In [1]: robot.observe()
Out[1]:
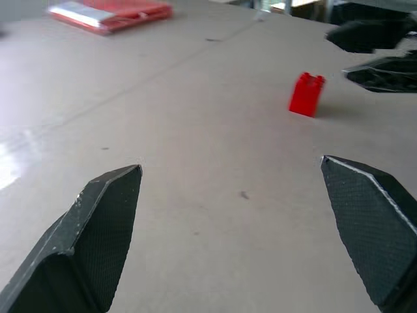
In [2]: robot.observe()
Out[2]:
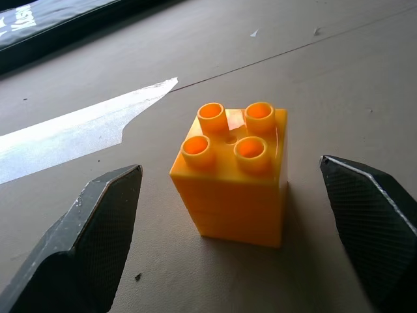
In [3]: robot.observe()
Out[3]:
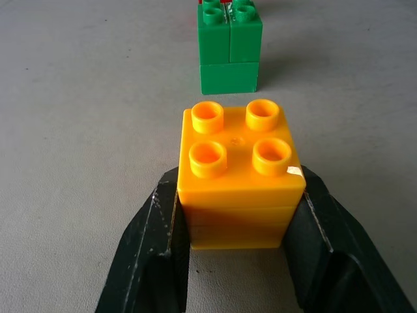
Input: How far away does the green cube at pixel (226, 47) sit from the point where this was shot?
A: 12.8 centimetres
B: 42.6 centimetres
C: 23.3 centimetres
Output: A
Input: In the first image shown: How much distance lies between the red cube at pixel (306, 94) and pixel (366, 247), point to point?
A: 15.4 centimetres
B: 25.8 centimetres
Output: B
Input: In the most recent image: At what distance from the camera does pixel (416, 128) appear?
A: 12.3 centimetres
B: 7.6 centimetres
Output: A
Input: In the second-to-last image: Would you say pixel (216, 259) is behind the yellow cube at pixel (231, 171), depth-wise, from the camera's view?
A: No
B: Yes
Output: B
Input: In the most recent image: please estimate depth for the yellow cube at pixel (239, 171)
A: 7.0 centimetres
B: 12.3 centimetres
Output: A
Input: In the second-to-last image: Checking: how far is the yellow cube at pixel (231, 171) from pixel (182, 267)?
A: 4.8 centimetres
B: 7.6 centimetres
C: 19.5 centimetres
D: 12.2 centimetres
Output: A
